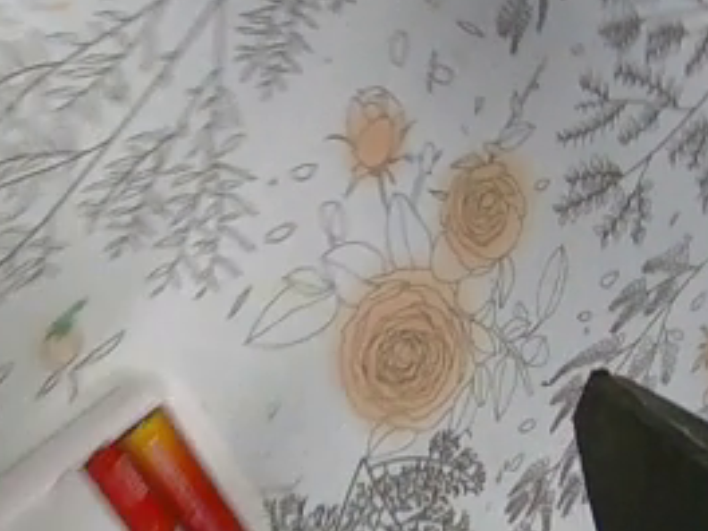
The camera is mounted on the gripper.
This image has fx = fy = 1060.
The camera sees the point at [22, 462] at a depth of 0.215 m.
The camera sees the point at [612, 529] at a depth of 0.137 m.
The camera sees the point at [376, 290] at a depth of 0.261 m.
The camera sees the point at [127, 290] at a depth of 0.228 m.
The camera sees the point at [113, 368] at a depth of 0.229 m.
The camera sees the point at [387, 476] at a depth of 0.269 m.
